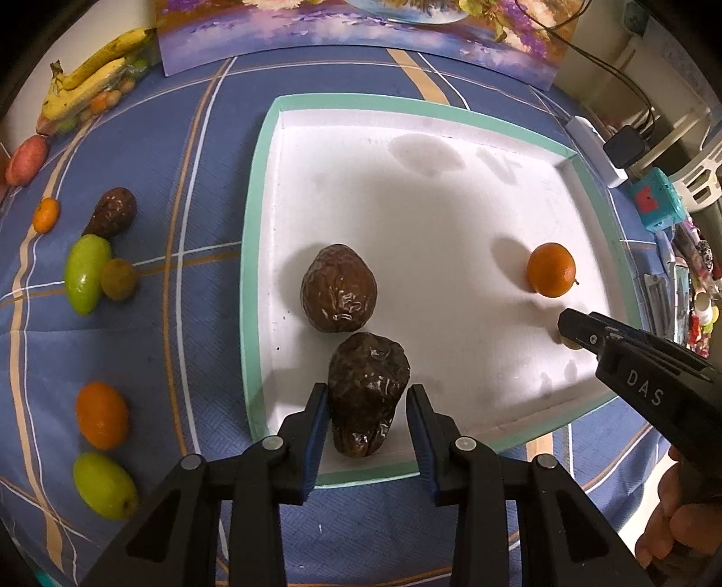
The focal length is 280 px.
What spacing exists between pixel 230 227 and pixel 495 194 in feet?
0.61

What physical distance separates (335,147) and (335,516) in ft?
0.74

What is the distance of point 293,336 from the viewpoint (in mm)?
134

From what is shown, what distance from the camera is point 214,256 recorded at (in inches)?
5.47

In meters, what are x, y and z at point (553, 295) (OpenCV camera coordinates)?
(0.119, -0.014, 0.144)

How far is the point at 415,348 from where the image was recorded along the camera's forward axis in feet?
0.46

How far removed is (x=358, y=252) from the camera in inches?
5.85

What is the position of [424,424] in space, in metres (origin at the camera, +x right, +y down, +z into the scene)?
(0.020, 0.036, 0.086)

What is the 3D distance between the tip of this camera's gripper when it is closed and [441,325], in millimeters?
54

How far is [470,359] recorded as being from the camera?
0.14 meters

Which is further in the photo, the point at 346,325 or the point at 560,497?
the point at 346,325

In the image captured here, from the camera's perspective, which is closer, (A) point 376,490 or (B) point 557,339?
(A) point 376,490

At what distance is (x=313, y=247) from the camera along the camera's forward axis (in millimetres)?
146

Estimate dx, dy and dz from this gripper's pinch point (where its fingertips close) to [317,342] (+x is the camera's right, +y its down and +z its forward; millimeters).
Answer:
(-23, -23, 4)

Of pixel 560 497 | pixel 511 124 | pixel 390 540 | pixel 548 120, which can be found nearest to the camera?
pixel 560 497

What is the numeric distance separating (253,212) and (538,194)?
22.1 cm

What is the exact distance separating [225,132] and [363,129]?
0.350 feet

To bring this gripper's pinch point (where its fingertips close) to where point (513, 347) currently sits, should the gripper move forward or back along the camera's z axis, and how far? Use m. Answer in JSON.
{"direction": "forward", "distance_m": 0.020}

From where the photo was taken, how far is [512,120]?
211 mm

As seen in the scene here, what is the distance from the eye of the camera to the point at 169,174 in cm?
14.5

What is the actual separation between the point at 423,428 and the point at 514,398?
93mm

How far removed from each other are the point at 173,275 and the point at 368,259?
0.12 metres

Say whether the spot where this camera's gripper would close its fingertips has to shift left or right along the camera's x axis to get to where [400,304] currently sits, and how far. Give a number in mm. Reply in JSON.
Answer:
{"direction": "right", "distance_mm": 19}

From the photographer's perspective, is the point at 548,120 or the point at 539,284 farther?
the point at 548,120

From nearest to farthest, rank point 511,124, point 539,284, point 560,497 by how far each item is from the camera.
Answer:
point 560,497 < point 539,284 < point 511,124

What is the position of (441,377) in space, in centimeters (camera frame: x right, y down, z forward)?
(4.0, 3.2, 14.0)

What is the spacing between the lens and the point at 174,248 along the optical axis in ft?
0.45
